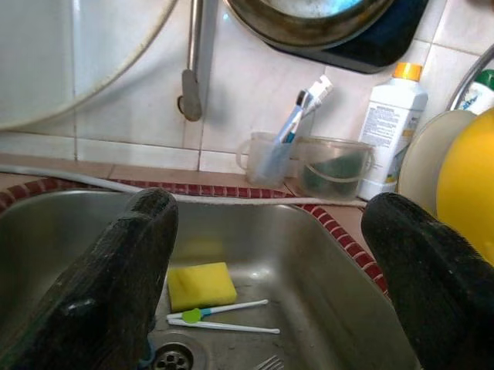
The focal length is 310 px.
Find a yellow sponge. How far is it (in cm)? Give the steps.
Position in the image: (201, 284)
Endpoints: (168, 289), (233, 280)
Span in pixels = √((233 − 168)² + (289 − 280)²) = 66 px
Real span ≈ 9.5 cm
Depth = focal length × real span / span in pixels = 310 × 9.5 / 66 = 44.6 cm
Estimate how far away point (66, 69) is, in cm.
42.5
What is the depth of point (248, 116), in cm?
51.4
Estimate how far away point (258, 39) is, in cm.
47.4
